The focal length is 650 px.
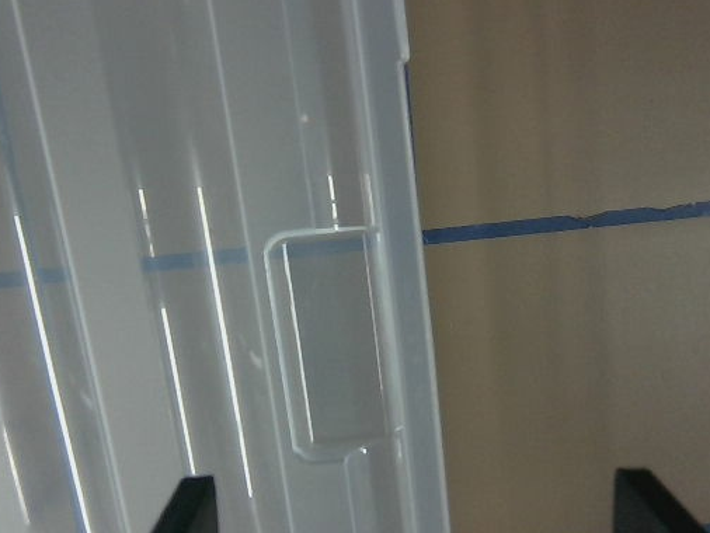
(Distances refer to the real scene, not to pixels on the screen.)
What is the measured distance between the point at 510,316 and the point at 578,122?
133mm

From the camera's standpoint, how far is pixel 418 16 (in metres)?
0.387

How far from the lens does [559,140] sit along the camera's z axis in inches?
16.04

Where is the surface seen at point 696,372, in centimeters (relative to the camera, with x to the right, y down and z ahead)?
(23.8, 7.4, 44.8)

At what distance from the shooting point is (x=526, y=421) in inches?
17.72

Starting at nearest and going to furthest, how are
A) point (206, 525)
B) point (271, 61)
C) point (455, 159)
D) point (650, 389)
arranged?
point (206, 525), point (271, 61), point (455, 159), point (650, 389)

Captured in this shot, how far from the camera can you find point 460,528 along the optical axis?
46.6 centimetres

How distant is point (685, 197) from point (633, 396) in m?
0.141

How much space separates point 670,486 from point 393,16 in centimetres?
41.6

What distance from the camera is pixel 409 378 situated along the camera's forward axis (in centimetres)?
22.9

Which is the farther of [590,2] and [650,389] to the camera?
[650,389]

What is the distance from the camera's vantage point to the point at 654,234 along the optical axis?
0.424 m

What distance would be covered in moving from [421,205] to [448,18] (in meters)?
0.115

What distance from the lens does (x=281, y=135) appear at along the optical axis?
0.389 m

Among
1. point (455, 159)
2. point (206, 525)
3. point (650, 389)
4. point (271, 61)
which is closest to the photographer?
point (206, 525)

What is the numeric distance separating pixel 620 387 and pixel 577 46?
0.758ft

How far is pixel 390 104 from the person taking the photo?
20.8cm

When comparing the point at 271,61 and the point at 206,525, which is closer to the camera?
the point at 206,525

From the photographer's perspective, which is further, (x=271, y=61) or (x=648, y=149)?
(x=648, y=149)

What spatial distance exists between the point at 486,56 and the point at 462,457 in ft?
0.884

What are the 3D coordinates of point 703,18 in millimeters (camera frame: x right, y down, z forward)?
(217, -155, 394)

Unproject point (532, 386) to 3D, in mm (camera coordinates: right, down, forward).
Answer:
(122, 82, 444)

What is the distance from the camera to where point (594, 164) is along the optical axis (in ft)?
1.352
